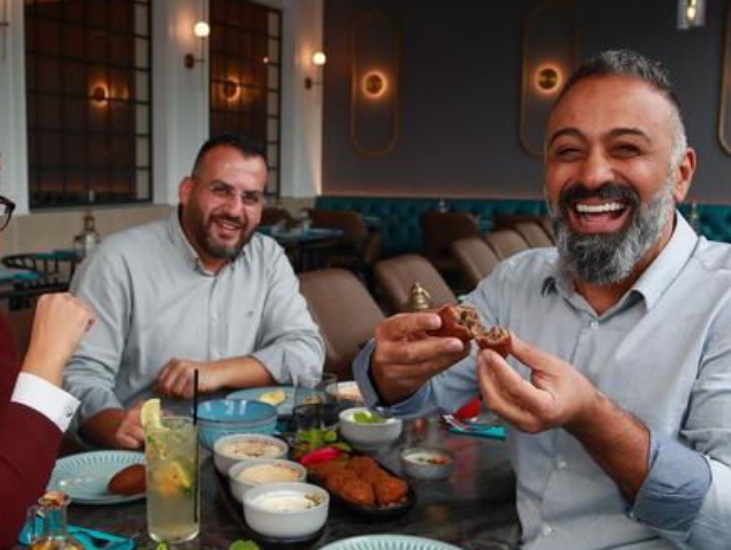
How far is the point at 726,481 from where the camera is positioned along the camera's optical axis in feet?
3.74

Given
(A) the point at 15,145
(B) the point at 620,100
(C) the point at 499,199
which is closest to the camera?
(B) the point at 620,100

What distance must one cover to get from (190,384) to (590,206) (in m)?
0.95

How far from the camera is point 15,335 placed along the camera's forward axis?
2027 mm

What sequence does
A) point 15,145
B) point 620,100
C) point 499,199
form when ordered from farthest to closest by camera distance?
1. point 499,199
2. point 15,145
3. point 620,100

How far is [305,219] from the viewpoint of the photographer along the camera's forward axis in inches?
301

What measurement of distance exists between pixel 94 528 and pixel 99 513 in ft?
0.19

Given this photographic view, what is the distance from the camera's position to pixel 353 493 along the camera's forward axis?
128 centimetres

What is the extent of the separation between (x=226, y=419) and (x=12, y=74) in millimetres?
5464

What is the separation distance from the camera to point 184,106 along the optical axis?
806cm

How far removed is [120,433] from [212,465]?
21 centimetres

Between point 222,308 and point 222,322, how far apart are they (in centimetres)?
4

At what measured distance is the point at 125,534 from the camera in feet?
3.95

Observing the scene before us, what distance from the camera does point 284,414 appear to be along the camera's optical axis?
1.76m

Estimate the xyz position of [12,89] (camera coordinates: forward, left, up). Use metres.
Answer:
(6.21, 2.65, 1.39)

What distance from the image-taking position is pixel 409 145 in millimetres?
10207

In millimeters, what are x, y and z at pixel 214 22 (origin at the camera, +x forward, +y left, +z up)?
(8820, 1587, 2634)

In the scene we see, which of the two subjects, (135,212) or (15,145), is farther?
(135,212)

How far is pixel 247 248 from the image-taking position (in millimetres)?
2522

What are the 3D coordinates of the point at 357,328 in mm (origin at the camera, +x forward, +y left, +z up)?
(2909, 31, -186)

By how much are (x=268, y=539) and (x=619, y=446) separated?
498 mm

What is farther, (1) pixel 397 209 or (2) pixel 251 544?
(1) pixel 397 209

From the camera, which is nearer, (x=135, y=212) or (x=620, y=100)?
(x=620, y=100)
